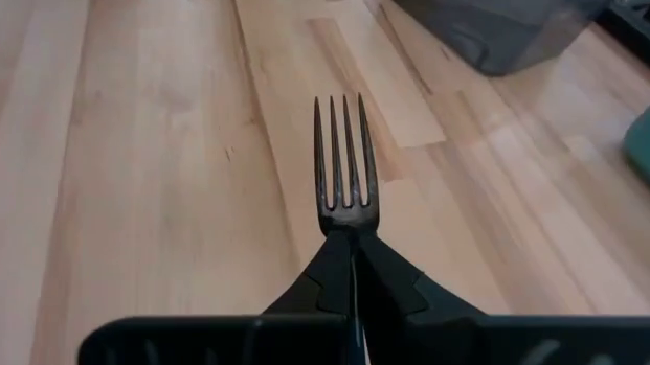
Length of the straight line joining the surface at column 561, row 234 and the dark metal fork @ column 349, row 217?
roughly 18.7 cm

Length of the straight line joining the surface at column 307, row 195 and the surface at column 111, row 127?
roughly 15.3 cm

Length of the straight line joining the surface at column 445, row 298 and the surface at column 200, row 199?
roughly 18.6 cm

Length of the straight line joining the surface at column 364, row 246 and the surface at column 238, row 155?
roughly 16.8 cm

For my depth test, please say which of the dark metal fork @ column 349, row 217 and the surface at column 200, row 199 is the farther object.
Looks like the surface at column 200, row 199.

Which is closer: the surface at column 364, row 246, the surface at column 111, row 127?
It looks like the surface at column 364, row 246 is nearer.

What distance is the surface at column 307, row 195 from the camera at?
Somewhere near 22.6 cm.

